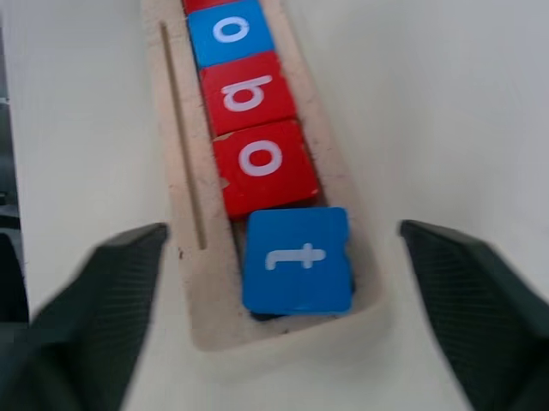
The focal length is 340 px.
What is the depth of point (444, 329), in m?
0.079
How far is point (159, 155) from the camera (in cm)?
13.5
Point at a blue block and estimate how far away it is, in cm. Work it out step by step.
Pixel: (296, 265)
Edge pixels: (297, 209), (297, 313)
Apparent size = 313 − 209 = 104 px
Actual size ≈ 3.1 cm
Distance = focal length × actual size ÷ apparent size = 340 × 3.1 ÷ 104 = 10.1 cm
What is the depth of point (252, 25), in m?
0.139
